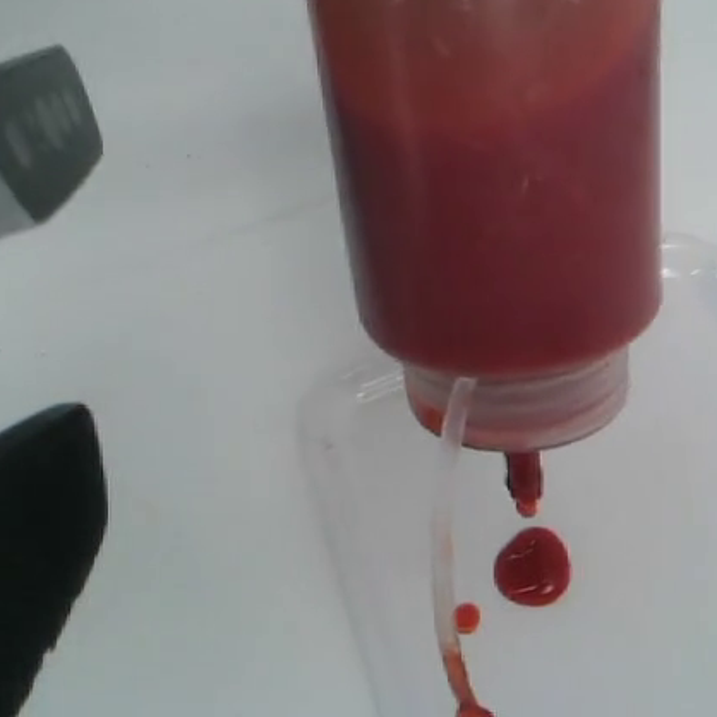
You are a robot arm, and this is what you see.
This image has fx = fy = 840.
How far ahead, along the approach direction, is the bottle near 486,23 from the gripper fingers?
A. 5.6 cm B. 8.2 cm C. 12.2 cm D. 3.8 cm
D
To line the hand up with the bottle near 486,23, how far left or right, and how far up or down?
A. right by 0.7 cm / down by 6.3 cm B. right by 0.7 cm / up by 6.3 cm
B
